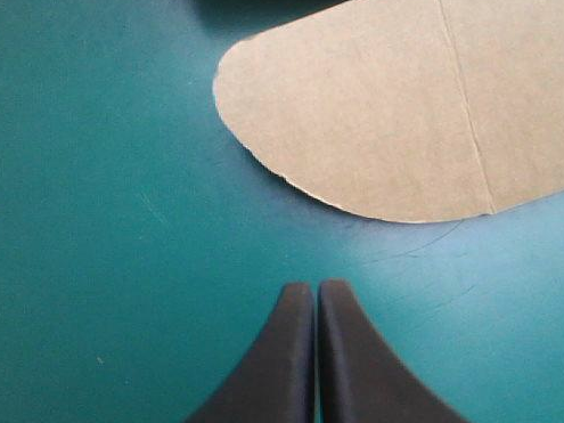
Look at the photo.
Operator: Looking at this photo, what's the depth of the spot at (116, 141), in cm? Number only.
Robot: 24.1
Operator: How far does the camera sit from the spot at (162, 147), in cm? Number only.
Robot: 24.0
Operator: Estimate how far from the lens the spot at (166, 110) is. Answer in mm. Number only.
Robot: 241
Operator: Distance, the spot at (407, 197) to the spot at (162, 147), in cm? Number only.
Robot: 10.5
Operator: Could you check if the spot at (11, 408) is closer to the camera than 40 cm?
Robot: yep
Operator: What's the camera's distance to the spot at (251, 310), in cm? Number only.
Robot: 23.5
